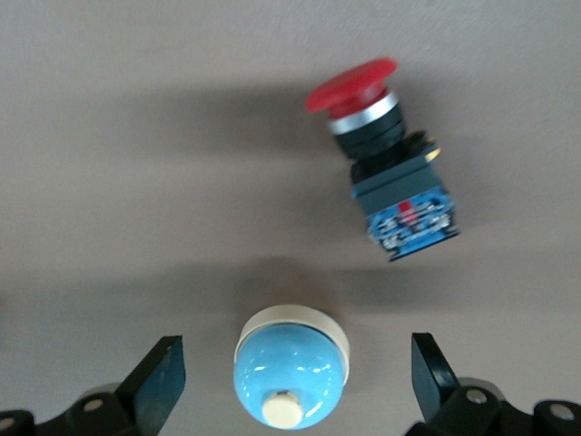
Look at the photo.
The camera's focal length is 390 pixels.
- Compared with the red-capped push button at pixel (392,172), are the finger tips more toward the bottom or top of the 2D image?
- Bottom.
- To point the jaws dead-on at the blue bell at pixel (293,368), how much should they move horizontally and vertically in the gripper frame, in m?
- 0.003 m left; 0.024 m down.
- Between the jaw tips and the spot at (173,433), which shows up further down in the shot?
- The spot at (173,433).
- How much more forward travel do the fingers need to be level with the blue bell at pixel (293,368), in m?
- 0.020 m forward.
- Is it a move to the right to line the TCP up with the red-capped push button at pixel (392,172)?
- yes
